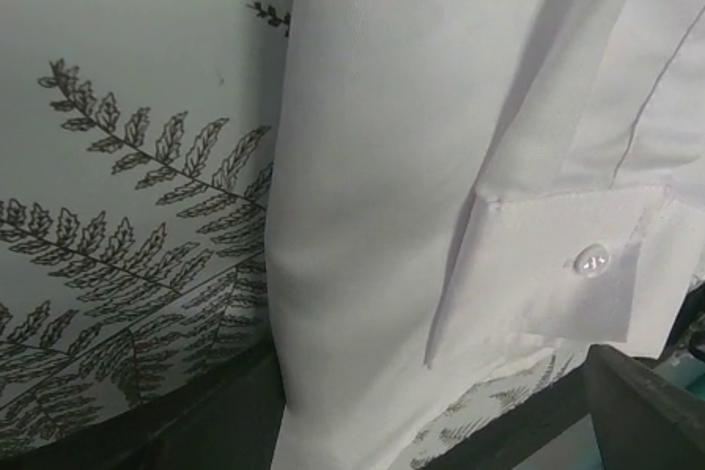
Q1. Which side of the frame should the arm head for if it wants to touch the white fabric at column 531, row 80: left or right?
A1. right

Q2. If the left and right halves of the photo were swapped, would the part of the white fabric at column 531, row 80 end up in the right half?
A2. no

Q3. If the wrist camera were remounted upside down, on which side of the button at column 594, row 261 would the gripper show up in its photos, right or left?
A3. right

